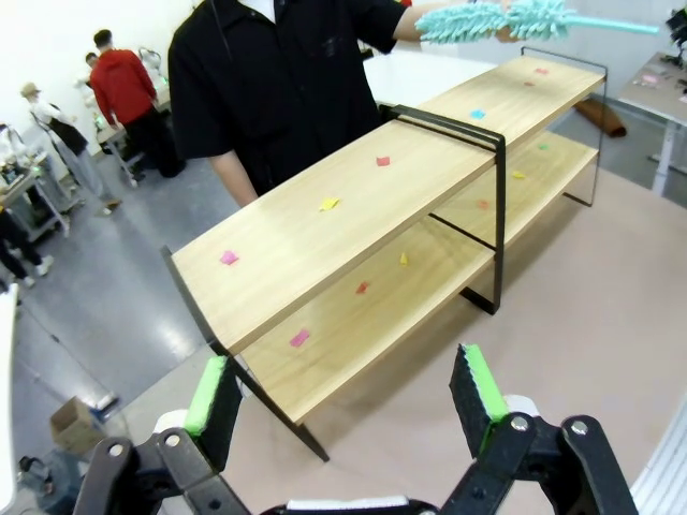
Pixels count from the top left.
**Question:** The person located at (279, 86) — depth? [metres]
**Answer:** 0.685 m

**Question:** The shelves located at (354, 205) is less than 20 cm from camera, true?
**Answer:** nope

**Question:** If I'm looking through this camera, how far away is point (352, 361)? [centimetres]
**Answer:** 51.2 cm

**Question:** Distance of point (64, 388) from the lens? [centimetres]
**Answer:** 193.6 cm

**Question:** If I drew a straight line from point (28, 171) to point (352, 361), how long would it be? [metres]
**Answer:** 4.084 m

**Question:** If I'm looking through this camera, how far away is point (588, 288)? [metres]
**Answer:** 0.662 m

